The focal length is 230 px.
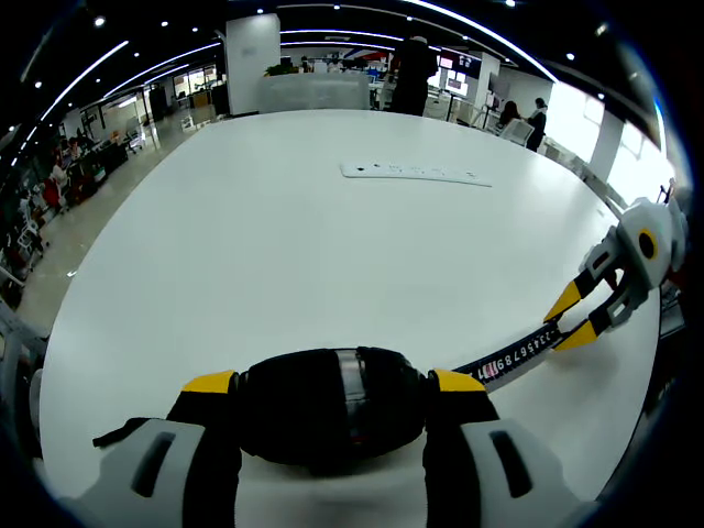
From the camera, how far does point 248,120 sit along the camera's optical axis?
2.102 ft

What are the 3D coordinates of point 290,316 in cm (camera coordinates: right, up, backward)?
(-4.1, -3.6, -17.9)

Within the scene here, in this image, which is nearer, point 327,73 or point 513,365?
point 513,365

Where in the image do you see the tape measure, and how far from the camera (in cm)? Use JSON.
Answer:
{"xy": [330, 402], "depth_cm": 7.2}

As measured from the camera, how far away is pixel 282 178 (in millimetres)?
326

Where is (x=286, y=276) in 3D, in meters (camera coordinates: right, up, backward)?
(-0.051, -0.006, -0.205)

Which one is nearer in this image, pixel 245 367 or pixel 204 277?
pixel 245 367

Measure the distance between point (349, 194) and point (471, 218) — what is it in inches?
6.92

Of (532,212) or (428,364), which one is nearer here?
(428,364)

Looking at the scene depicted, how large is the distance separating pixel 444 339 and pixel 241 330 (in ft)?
0.53

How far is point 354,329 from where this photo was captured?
17.5 centimetres

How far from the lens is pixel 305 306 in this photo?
18.6 centimetres

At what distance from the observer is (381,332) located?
17.3cm

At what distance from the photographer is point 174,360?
0.14 m

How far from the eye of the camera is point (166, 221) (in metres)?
0.26

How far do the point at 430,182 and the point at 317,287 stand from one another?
278 millimetres

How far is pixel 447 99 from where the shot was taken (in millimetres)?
2945

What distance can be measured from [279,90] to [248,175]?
66.2 centimetres
